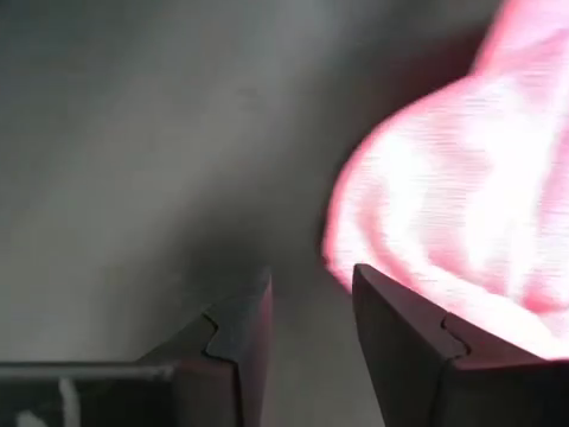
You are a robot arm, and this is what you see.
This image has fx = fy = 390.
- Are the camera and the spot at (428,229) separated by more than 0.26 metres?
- Nope
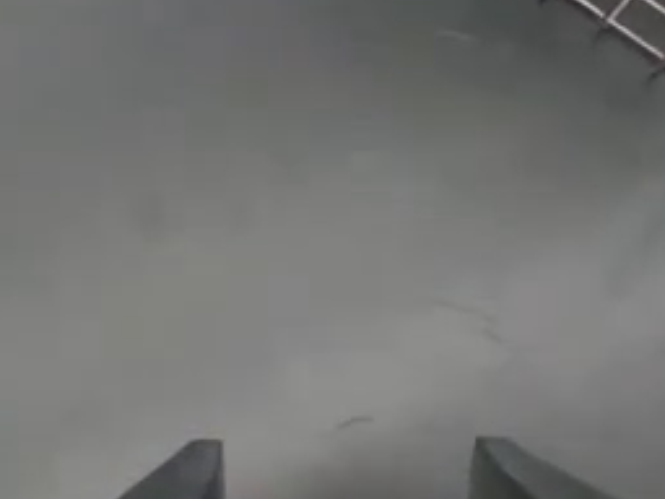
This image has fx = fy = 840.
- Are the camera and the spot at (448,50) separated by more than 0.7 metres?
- Nope
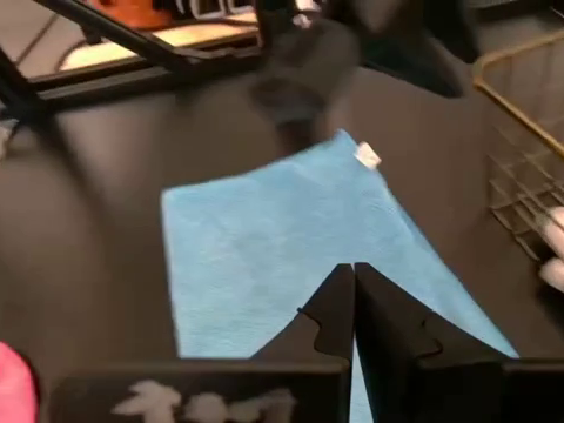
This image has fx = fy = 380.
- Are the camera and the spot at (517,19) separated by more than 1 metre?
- Nope
